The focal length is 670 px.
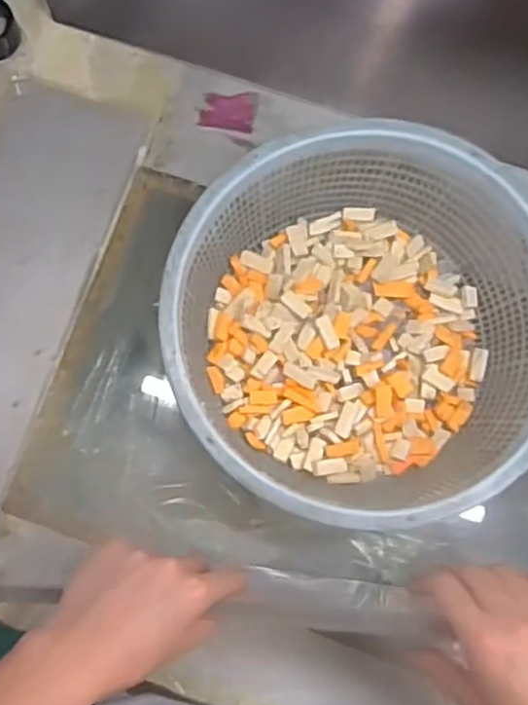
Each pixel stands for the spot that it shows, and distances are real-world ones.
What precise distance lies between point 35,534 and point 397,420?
27.6cm

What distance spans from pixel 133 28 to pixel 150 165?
0.639 feet

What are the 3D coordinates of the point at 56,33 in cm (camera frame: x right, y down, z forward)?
(-17.0, -25.7, 55.4)

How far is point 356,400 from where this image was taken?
497 mm

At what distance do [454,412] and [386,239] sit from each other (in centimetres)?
13.8

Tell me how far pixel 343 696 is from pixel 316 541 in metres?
0.113

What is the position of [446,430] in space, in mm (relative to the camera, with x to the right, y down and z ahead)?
(130, 58, 505)

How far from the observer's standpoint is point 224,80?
22.62 inches

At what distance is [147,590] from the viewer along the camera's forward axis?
341 mm

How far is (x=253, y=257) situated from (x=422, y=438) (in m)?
0.180

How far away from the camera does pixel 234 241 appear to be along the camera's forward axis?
50.0cm

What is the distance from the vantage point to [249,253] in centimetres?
51.4

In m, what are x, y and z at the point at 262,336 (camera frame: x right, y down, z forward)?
(-0.003, -0.010, 0.501)

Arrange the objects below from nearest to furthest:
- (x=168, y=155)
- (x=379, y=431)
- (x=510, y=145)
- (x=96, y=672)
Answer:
(x=96, y=672) → (x=379, y=431) → (x=168, y=155) → (x=510, y=145)

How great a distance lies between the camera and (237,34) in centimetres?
65.5

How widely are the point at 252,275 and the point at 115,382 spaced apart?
132mm

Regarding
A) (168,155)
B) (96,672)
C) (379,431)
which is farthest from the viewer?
(168,155)

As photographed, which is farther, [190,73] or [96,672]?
[190,73]

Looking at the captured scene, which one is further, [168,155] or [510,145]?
[510,145]

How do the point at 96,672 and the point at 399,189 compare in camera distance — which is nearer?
the point at 96,672

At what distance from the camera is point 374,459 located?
1.603 ft

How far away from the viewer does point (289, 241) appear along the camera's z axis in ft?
1.696

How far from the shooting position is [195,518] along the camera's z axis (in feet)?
1.607
